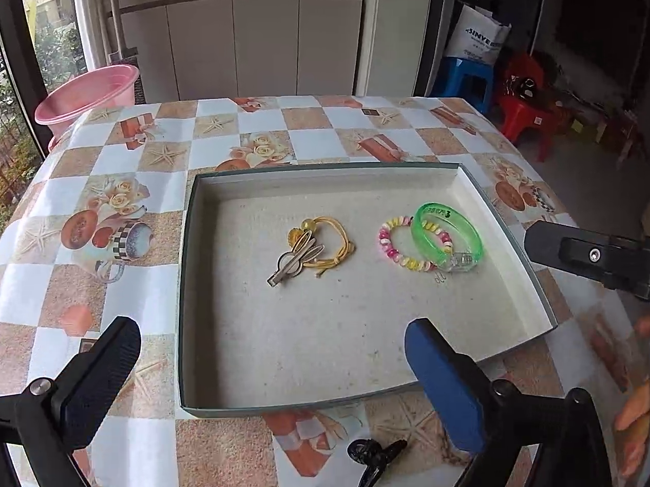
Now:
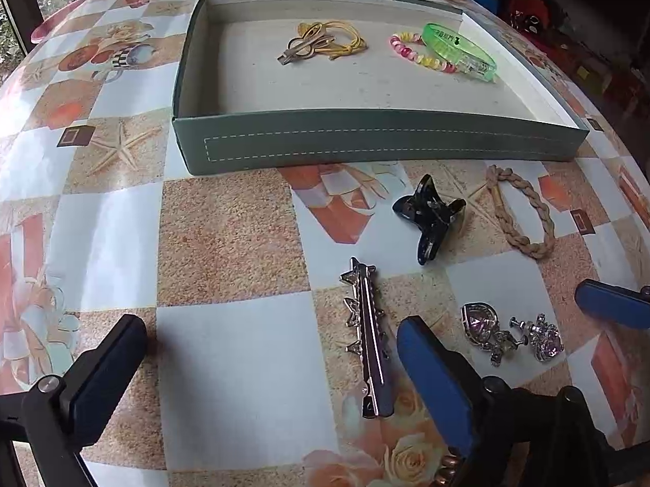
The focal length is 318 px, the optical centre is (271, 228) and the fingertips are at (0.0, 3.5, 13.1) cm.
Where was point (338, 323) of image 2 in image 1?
out of view
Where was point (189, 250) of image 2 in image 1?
[200, 477]
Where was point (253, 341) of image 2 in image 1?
out of view
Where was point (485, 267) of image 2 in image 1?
[416, 481]
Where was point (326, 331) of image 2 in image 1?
out of view
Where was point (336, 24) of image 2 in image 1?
[325, 221]
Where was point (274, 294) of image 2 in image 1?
out of view
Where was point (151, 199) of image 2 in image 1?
[168, 434]
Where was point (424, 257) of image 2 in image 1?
out of view
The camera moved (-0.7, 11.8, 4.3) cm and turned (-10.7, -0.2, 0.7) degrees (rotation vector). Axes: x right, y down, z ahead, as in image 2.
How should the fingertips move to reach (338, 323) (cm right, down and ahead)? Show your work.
Same point in image 1: out of view, so can't triangulate
Depth by eye ≈ 11.8 cm
Right of the camera ≈ 2.6 cm
Down from the camera ≈ 3.7 cm
Offset = (right, down, depth) − fingertips = (2.6, 3.7, 11.8) − (0.0, 3.5, 13.1) = (2.6, 0.2, -1.3) cm
Between the fingers? maybe
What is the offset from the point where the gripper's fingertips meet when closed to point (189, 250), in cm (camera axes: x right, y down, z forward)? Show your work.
Same point in image 1: (200, 477)
Lens distortion: too large to triangulate
Depth by eye ≈ 13.5 cm
Right of the camera = (x − centre x) × depth ÷ focal length = (189 − 271) × 13.5 ÷ 318 = -3.5 cm
Down from the camera = (y − centre y) × depth ÷ focal length = (250 − 228) × 13.5 ÷ 318 = 0.9 cm
Offset = (right, down, depth) − fingertips = (-3.5, 0.9, 13.5) − (0.0, 3.5, 13.1) = (-3.5, -2.6, 0.4) cm
Between the fingers? no
